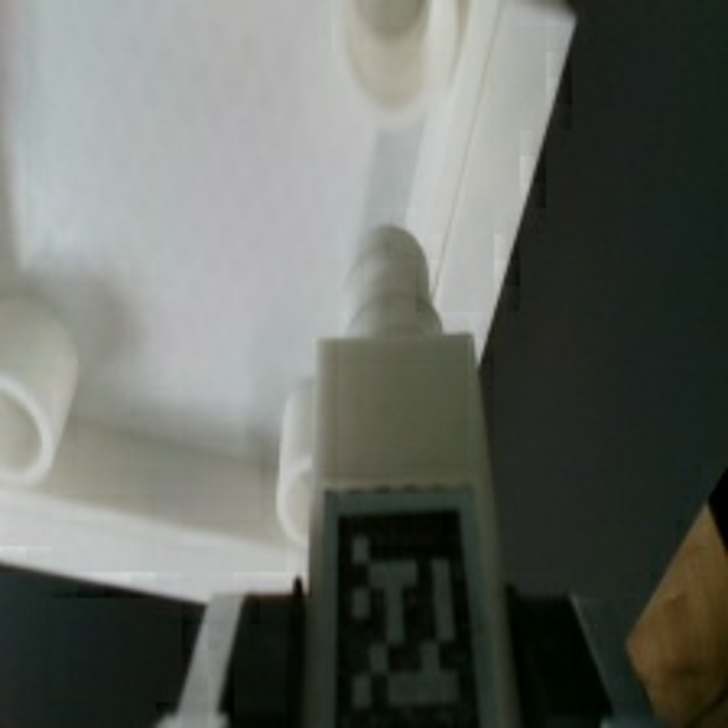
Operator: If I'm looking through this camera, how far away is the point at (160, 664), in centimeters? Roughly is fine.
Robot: Roughly 29 cm.
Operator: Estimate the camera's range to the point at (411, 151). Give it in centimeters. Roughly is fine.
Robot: 18 cm.
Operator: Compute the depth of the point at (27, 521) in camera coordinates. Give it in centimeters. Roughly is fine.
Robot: It's 20 cm away.
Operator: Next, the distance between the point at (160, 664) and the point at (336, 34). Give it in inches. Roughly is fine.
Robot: About 10 in.
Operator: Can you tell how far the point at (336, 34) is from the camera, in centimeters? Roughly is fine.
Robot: It's 13 cm away.
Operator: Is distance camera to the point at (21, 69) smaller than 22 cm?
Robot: yes
